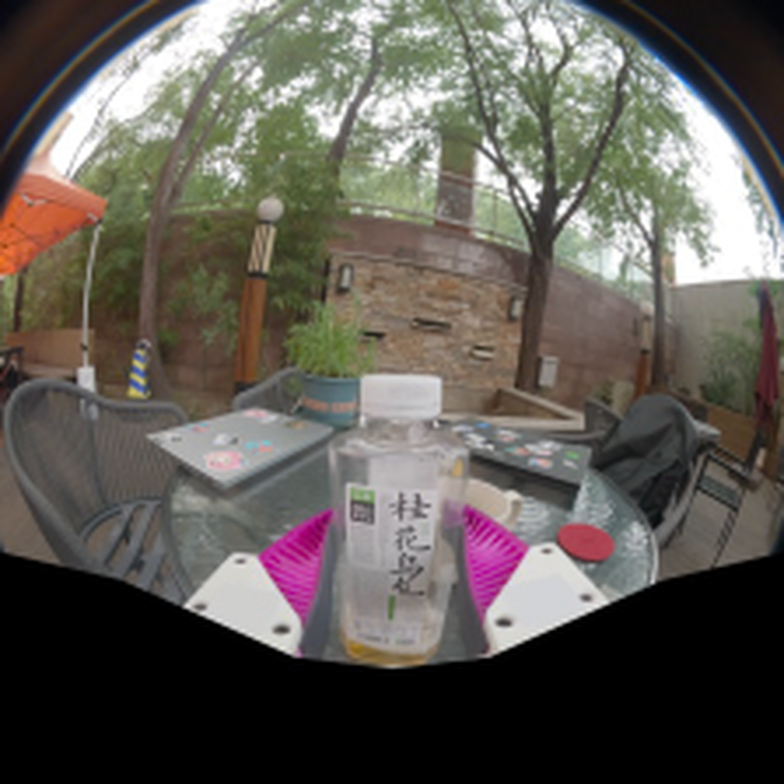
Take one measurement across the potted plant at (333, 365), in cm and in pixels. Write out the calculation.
Real span ≈ 17.2 cm
Edge pixels: (295, 365), (372, 365)
Span in pixels = 372 - 295 = 77 px
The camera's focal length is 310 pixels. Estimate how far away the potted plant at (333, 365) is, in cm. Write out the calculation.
Depth = focal length · real span / span in pixels = 310 · 17.2 / 77 = 69.2 cm
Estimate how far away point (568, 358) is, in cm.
368.6
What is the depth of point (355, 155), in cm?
252.6
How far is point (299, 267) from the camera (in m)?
2.335
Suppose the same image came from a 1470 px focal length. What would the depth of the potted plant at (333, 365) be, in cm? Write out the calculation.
Depth = focal length · real span / span in pixels = 1470 · 17.2 / 77 = 328.4 cm
